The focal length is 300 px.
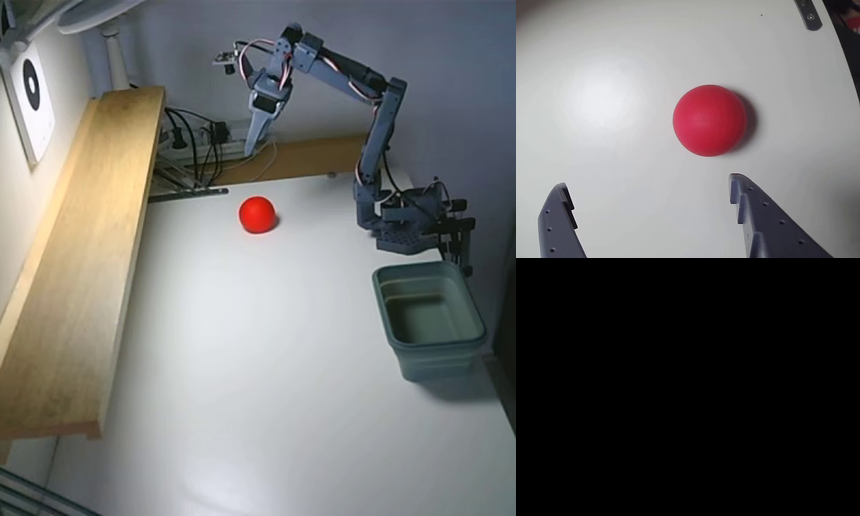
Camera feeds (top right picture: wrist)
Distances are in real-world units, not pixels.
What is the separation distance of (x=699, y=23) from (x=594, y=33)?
11.1 cm

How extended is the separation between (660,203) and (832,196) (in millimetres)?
177

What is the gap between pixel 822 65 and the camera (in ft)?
0.91

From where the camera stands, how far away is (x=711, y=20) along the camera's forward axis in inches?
10.93

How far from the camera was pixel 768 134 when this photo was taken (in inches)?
11.03

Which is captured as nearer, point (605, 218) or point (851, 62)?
point (605, 218)

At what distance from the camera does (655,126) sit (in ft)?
0.91

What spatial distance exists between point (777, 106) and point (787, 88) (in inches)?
0.82

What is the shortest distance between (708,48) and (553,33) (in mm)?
178

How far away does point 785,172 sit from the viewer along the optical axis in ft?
0.92

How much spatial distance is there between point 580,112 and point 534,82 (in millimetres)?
75

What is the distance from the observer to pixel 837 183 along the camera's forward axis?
279 millimetres

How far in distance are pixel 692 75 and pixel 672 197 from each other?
11.8 centimetres

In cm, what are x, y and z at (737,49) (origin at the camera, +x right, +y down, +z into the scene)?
(2.7, -7.5, 27.9)

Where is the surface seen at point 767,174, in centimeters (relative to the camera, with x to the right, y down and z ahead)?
(5.6, 4.6, 28.0)

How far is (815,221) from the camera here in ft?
0.92

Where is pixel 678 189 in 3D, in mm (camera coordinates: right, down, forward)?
(-30, 60, 278)

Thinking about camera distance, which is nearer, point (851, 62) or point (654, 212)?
point (654, 212)

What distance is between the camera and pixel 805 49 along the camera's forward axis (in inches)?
10.91

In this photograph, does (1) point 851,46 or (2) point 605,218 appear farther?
(1) point 851,46

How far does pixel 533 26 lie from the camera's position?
272 millimetres
